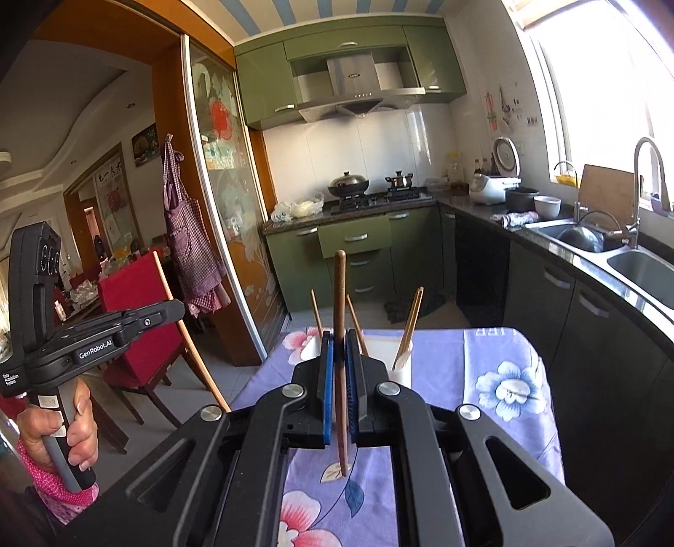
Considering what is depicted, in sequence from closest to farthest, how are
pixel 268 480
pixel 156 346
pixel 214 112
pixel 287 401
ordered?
pixel 268 480 < pixel 287 401 < pixel 156 346 < pixel 214 112

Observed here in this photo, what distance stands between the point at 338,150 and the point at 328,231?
35.51 inches

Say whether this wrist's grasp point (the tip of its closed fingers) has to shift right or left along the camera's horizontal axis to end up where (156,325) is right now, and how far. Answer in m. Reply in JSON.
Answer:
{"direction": "left", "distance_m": 0.140}

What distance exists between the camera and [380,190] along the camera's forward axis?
220.3 centimetres

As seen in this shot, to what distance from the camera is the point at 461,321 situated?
162.9 centimetres

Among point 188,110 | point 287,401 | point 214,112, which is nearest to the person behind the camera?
point 287,401

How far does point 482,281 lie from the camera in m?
1.227

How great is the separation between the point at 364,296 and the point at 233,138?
152.8 cm

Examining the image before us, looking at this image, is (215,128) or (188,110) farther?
(215,128)

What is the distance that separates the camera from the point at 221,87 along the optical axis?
1301 millimetres

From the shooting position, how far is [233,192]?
1.481m

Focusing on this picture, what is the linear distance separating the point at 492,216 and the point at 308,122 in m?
1.734

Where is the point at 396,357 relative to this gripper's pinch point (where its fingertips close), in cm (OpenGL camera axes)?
(7.6, -6.3, -17.8)

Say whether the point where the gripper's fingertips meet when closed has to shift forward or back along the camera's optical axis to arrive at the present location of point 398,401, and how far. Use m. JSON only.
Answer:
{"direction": "back", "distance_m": 0.057}

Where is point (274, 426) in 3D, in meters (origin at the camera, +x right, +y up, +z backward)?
(-0.018, -0.044, -0.066)

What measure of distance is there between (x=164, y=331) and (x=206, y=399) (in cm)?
54.6

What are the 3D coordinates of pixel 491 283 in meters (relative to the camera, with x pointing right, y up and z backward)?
(0.768, -0.028, -1.112)

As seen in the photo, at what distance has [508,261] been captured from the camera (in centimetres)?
91.1

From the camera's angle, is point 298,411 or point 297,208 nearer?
point 298,411

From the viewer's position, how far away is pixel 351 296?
79.53 inches

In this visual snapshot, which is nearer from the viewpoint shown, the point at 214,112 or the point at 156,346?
the point at 156,346

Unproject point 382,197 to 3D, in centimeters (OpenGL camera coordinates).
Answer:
(38.2, 64.6, -199.4)

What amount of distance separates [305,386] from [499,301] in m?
1.240

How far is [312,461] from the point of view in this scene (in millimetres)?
325

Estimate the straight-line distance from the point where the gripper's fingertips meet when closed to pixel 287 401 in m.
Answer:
0.055

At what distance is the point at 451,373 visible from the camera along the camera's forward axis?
1.421 feet

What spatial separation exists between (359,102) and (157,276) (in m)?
1.750
